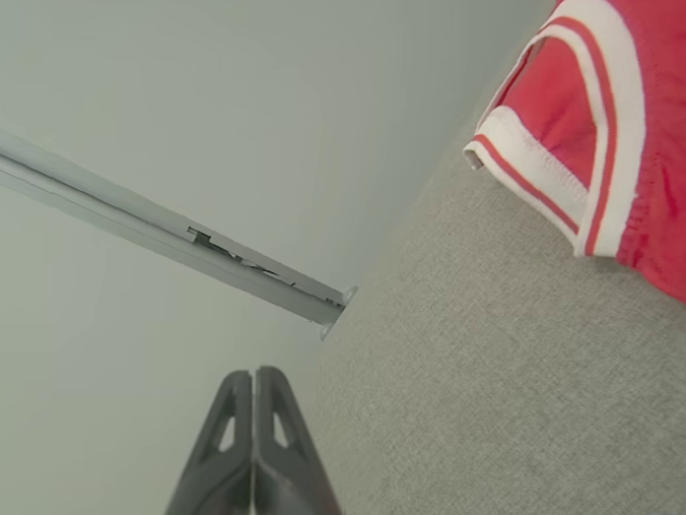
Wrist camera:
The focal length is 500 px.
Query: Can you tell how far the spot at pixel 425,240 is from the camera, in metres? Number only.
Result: 0.389
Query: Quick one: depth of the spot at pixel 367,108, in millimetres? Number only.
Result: 723
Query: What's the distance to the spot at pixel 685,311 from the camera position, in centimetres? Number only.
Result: 19.4
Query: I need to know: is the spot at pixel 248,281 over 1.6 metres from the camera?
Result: no
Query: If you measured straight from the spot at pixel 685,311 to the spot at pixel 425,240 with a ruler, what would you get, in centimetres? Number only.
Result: 20.6
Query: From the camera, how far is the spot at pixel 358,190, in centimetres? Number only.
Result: 75.9
